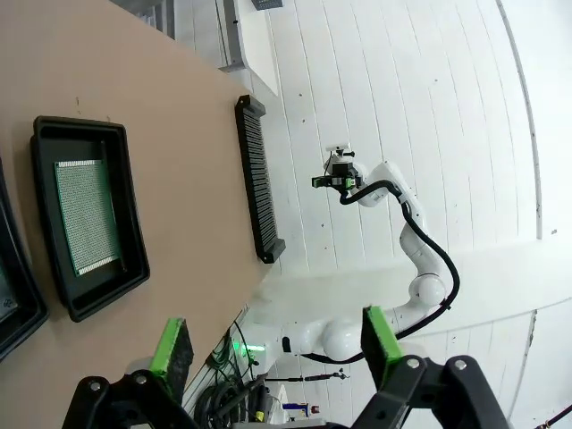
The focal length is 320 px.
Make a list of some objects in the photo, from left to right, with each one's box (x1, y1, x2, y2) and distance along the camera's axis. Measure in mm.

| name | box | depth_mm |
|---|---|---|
| black plastic tray | [0, 160, 48, 361] | 200 |
| black plastic tray | [31, 116, 149, 322] | 263 |
| green perforated circuit board | [55, 160, 121, 276] | 306 |
| black slotted rack | [235, 96, 285, 264] | 889 |

